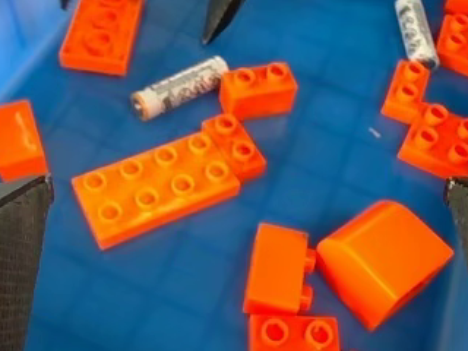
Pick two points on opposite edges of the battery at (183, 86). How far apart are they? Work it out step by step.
Actual span ≈ 4.6 cm
Edge pixels: (135, 109), (227, 66)
Apparent span = √((227 - 135)² + (109 - 66)²) = 102 px
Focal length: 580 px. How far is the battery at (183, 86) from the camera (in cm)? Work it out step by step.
Depth = focal length · actual span / apparent span = 580 · 4.6 / 102 = 26.2 cm
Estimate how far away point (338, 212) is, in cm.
23.1
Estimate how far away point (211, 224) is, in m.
0.225
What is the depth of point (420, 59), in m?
0.270
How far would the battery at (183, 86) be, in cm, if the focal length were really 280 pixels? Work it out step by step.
Depth = focal length · actual span / apparent span = 280 · 4.6 / 102 = 12.6 cm
